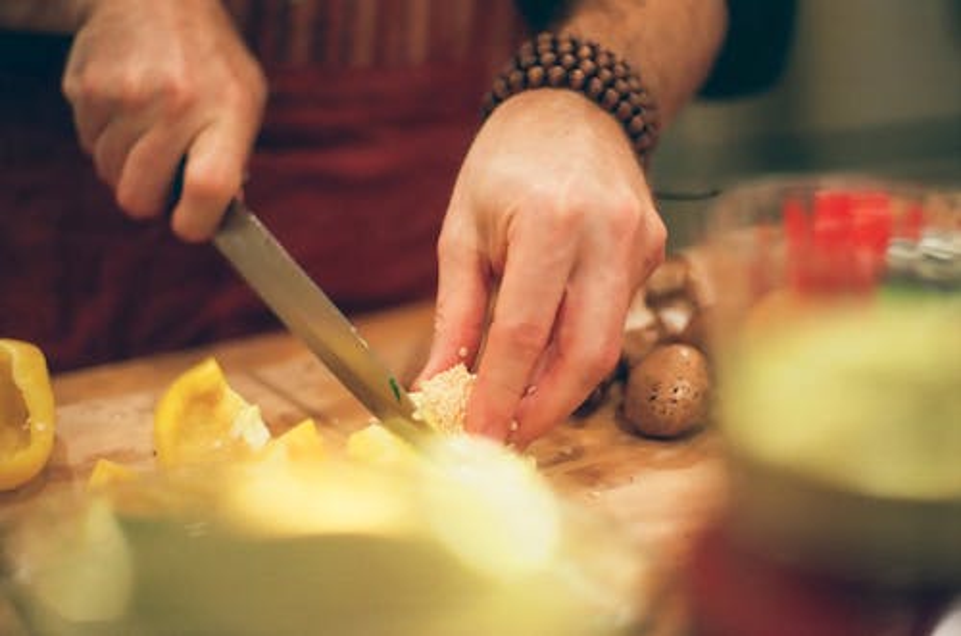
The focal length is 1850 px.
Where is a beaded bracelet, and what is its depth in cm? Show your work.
Position in the image: (585, 79)
Opposite edges: (514, 56), (656, 112)
Span in the image = sqrt((656 - 514)^2 + (112 - 56)^2) = 153 px
Physical span ≈ 7.3 cm
Depth = focal length * physical span / span in the image = 1850 * 7.3 / 153 = 88.3 cm
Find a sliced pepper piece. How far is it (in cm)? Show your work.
Position in the image: (206, 419)
Opposite edges: (154, 412), (270, 433)
Span in the image = sqrt((270 - 154)^2 + (433 - 412)^2) = 118 px
Physical span ≈ 5.2 cm
Depth = focal length * physical span / span in the image = 1850 * 5.2 / 118 = 81.5 cm
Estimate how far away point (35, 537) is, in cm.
61.4
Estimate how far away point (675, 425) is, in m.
0.836
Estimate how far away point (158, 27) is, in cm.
86.1
